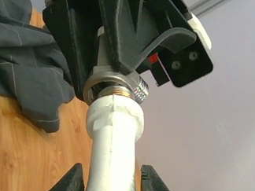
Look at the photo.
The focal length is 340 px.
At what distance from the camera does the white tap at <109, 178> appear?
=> 12.0 centimetres
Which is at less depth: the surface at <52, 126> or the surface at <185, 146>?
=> the surface at <52, 126>
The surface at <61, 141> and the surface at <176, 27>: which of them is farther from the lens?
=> the surface at <61, 141>
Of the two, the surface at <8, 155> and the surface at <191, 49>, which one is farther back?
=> the surface at <8, 155>
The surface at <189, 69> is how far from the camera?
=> 31.0 centimetres
